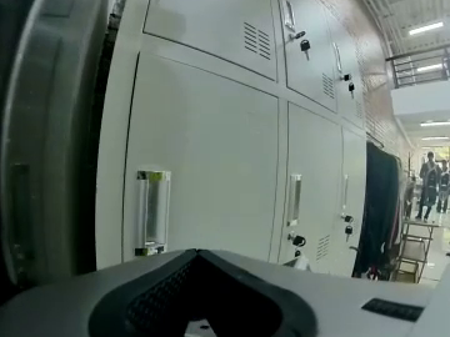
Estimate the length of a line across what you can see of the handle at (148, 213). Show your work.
True span ≈ 3.7 cm
Opposite edges: (138, 213), (168, 213)
Apparent span = 168 − 138 = 30 px
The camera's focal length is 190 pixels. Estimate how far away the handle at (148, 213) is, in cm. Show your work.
Distance from the camera = focal length × true span / apparent span = 190 × 3.7 / 30 = 23.4 cm
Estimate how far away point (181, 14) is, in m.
0.245
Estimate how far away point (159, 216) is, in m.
0.224
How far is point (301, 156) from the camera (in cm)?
36.9
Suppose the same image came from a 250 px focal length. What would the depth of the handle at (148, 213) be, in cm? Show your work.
Distance from the camera = focal length × true span / apparent span = 250 × 3.7 / 30 = 30.8 cm
